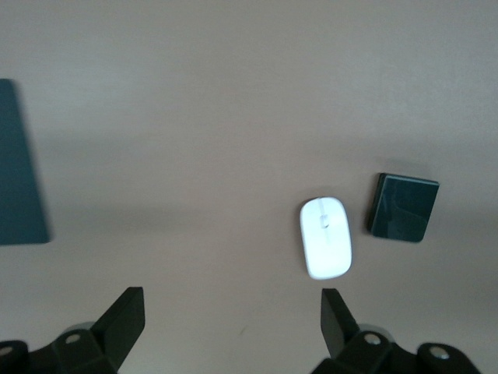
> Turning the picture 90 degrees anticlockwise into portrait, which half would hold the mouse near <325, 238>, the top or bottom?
Top
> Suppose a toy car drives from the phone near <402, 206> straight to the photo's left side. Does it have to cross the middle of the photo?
Yes
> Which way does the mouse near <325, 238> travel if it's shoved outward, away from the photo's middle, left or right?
Right
